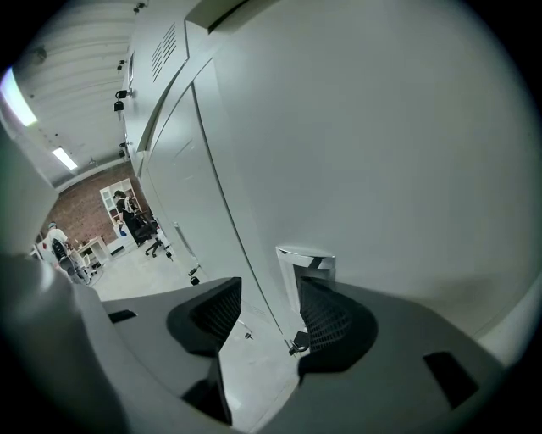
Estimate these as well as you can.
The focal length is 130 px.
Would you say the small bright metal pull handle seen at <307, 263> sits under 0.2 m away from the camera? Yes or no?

Yes.

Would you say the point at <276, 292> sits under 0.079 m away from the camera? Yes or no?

No.

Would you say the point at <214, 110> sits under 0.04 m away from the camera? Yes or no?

No.

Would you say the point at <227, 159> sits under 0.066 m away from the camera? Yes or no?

No.

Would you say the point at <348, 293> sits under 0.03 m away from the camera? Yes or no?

No.

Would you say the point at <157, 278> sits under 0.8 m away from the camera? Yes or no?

No.

